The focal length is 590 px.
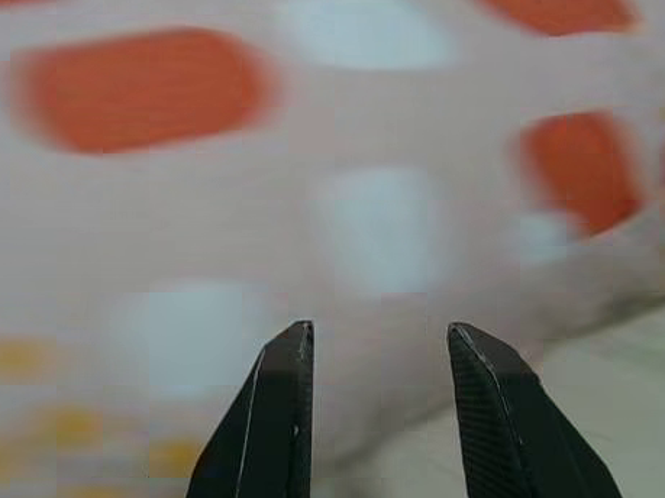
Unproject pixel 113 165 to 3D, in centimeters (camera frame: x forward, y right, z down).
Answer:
(15.3, -5.7, -2.1)

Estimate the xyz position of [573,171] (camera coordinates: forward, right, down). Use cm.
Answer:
(19.8, 8.0, -2.6)

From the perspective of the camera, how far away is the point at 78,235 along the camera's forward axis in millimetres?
139

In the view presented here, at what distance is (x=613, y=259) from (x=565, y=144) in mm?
52

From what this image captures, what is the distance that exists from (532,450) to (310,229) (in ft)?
0.309

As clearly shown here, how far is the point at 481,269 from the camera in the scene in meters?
0.179

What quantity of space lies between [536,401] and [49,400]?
0.112 meters

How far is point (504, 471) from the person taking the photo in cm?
7.7

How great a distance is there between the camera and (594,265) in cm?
21.7

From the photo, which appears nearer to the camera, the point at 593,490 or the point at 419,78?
the point at 593,490

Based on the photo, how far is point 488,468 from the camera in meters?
0.082

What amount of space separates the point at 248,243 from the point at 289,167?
27 mm

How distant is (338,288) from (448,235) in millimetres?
39

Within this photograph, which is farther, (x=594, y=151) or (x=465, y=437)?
(x=594, y=151)

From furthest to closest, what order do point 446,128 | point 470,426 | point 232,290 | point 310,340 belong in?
point 446,128 → point 232,290 → point 310,340 → point 470,426

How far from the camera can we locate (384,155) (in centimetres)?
17.1

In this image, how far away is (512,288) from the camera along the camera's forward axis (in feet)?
0.617

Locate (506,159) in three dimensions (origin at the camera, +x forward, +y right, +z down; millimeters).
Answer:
(186, 54, -28)

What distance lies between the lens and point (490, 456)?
0.082 m

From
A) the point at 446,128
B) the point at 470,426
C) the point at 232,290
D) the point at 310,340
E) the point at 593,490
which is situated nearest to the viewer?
the point at 593,490

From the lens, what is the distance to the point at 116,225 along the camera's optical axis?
14.2cm

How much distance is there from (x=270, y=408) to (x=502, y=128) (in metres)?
0.137
